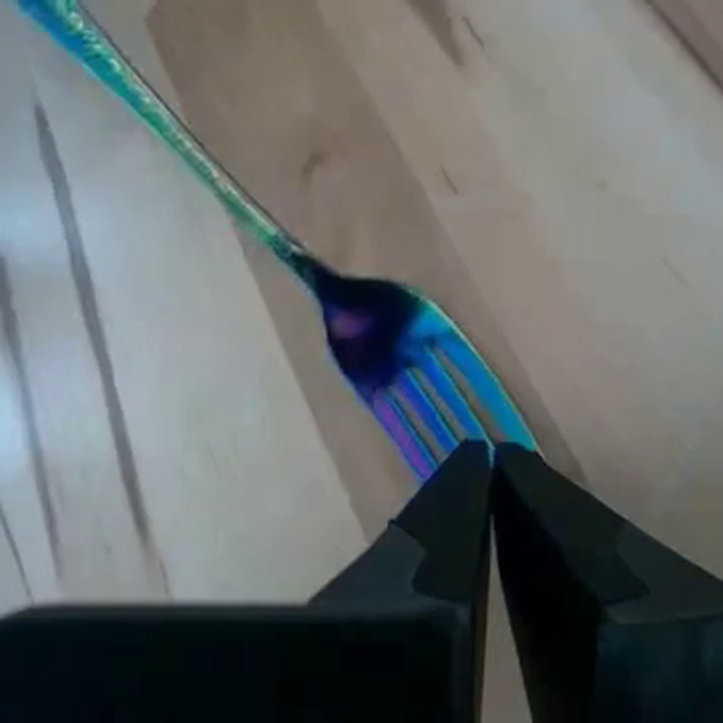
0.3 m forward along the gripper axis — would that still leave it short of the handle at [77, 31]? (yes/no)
no
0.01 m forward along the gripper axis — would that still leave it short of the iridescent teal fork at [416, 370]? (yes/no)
yes
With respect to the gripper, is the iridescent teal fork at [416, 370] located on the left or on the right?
left
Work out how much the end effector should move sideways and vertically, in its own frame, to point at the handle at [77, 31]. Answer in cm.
11 cm to the left, then 8 cm up
